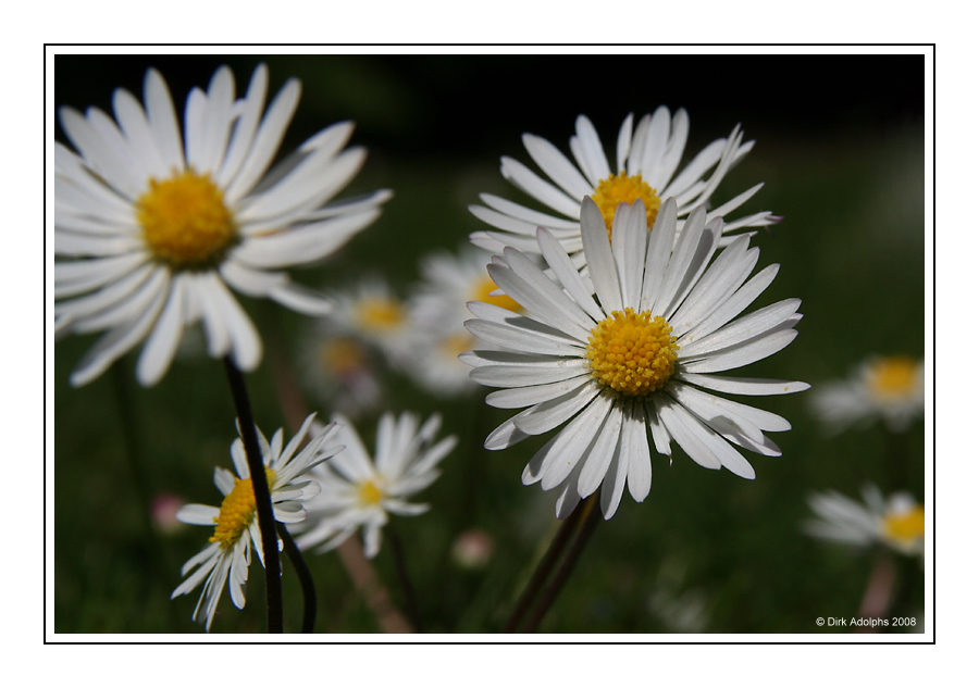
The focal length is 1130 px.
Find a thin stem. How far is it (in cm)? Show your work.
Pixel: (259, 495)
Edges: (228, 355), (281, 632)
Size in the image = sqrt((281 - 228)**2 + (632 - 355)**2) = 282 px
Actual size ~ 2.1 cm
Distance = focal length * actual size / size in the image = 1130 * 2.1 / 282 = 8.4 cm
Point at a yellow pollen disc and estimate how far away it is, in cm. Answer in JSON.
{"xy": [185, 220], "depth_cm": 8.3}
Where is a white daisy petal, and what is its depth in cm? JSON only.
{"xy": [599, 257], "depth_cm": 9.3}
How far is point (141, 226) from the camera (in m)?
0.087
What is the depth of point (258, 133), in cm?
8.7
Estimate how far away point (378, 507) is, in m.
0.119
